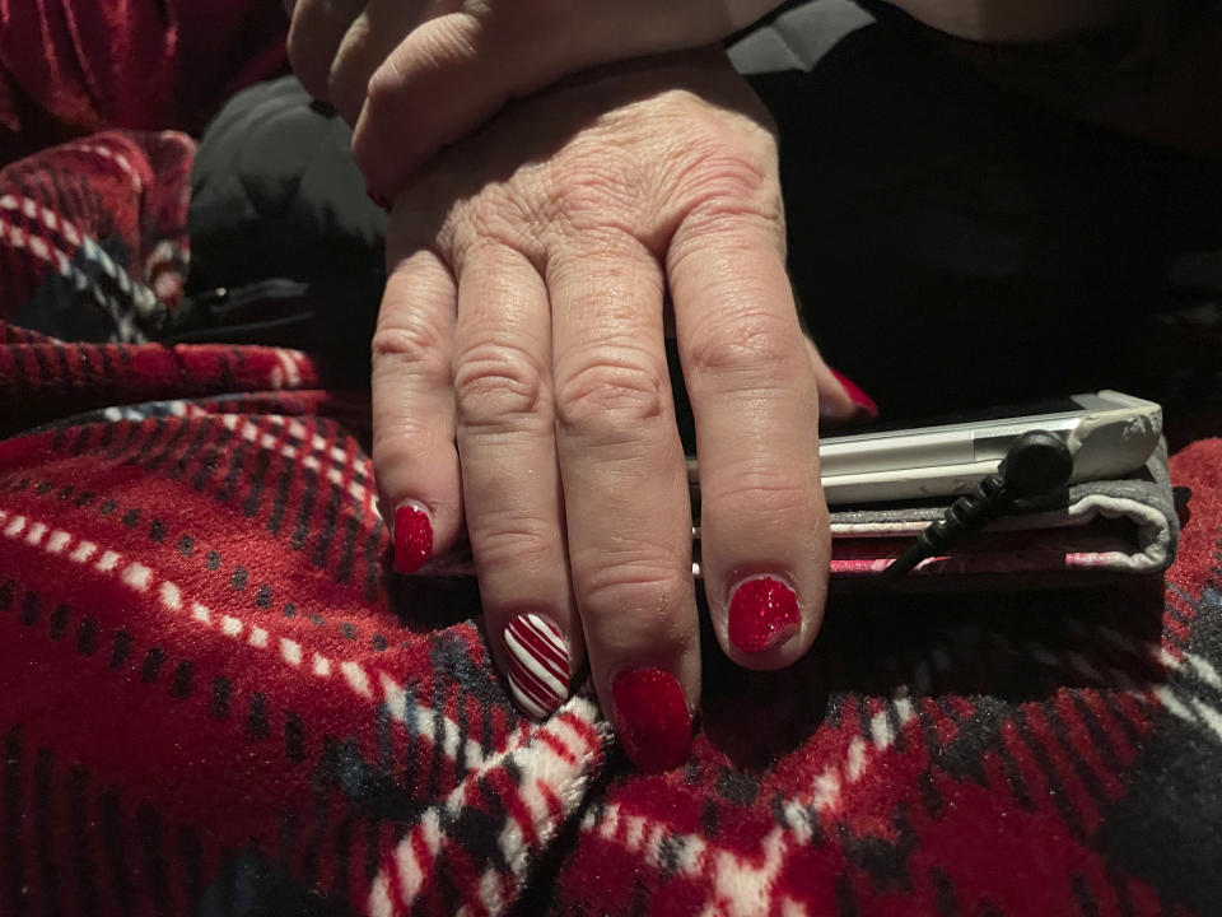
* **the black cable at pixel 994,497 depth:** 189 mm.
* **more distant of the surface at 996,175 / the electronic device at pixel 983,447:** The surface at 996,175.
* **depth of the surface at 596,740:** 196 mm.
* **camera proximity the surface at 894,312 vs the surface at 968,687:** The surface at 968,687.
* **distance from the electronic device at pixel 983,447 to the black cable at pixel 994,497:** 13 mm.
